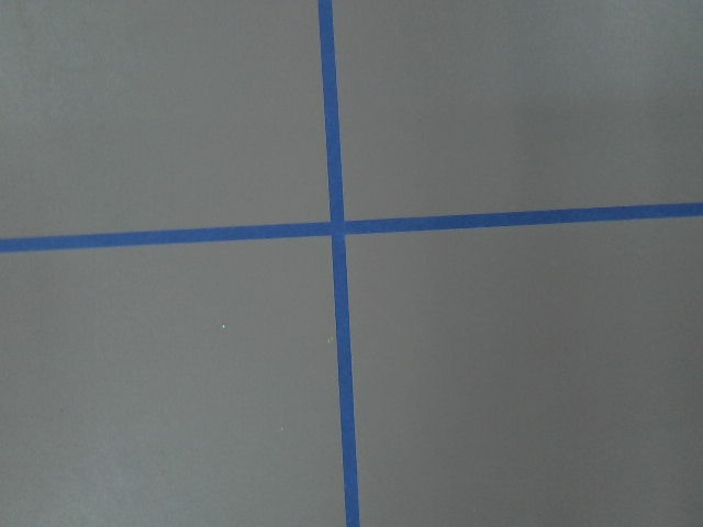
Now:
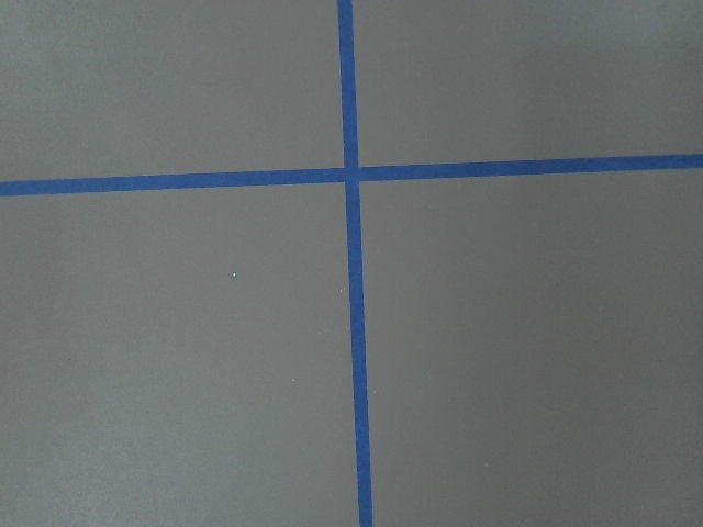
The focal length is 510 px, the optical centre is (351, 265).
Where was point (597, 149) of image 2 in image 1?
[576, 200]
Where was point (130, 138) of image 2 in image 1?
[121, 196]
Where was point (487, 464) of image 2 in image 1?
[476, 512]
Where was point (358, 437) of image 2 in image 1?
[348, 486]
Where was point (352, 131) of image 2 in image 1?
[337, 186]
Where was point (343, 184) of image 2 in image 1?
[329, 238]
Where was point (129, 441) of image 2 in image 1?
[120, 493]
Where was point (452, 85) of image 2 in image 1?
[433, 140]
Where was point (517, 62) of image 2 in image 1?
[497, 117]
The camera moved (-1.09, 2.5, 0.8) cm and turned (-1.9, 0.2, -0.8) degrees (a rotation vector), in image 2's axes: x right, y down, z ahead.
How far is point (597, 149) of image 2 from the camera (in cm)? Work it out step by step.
Same point in image 1: (576, 200)
Lens distortion: small
Corrected for the turn = (576, 200) rotated by (1.9, -0.2, 0.8) degrees = (576, 186)
Parallax in y = 186 - 149 = 37 px
Pixels from centre = 186 - 265 = -79 px
Depth = (focal length * move down - pixels from centre * move ahead) / parallax = (510 * 2.5 - (-79) * 0.8) / 37 = (1275 - (-63.2)) / 37 = 1338.2 / 37 = 36.2 cm
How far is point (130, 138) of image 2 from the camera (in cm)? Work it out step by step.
Same point in image 1: (121, 196)
Lens distortion: small
Corrected for the turn = (121, 196) rotated by (1.9, -0.2, 0.8) degrees = (119, 175)
Parallax in y = 175 - 138 = 37 px
Pixels from centre = 175 - 265 = -90 px
Depth = (focal length * move down - pixels from centre * move ahead) / parallax = (510 * 2.5 - (-90) * 0.8) / 37 = (1275 - (-72)) / 37 = 1347 / 37 = 36.4 cm
